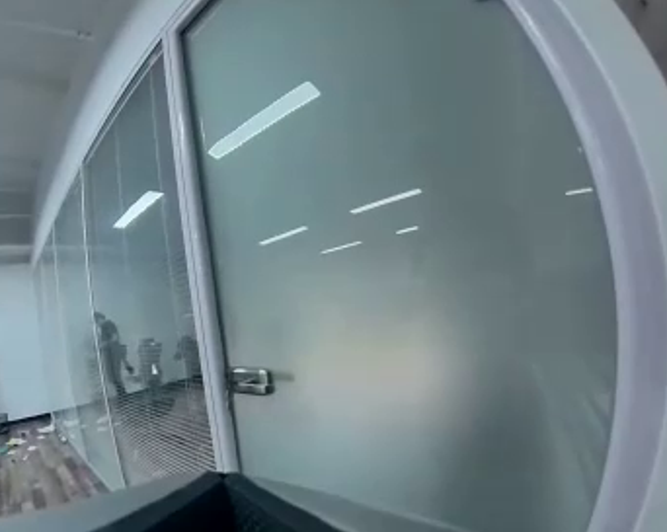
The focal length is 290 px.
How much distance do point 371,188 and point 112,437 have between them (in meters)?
1.898

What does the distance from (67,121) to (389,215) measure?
2.603 meters

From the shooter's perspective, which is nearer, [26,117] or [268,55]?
[268,55]

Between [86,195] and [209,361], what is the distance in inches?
55.95

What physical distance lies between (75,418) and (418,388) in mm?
2875

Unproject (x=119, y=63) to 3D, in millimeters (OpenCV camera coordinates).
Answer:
(-947, -1087, 1113)

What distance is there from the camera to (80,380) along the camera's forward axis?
149.7 cm

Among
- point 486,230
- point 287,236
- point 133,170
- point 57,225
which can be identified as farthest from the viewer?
point 57,225

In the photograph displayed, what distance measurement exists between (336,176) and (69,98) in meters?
2.632

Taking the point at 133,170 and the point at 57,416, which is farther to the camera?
the point at 57,416

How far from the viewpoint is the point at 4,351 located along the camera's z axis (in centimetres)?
218.5

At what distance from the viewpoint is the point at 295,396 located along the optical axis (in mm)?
661

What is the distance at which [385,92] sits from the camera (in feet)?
1.882

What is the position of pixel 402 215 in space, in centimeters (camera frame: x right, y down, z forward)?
(12.5, -9.1, 56.1)

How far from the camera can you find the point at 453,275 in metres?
0.515

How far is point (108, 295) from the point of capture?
118.0 cm

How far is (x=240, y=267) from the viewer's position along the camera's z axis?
29.95 inches

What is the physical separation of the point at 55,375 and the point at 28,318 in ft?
4.769

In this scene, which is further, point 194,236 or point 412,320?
point 194,236

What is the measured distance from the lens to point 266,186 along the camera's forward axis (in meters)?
0.720

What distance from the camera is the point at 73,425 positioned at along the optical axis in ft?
5.726

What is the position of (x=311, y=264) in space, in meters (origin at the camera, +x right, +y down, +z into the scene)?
(-0.047, -0.005, 0.656)

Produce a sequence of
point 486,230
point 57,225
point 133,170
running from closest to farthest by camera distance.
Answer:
point 486,230 < point 133,170 < point 57,225
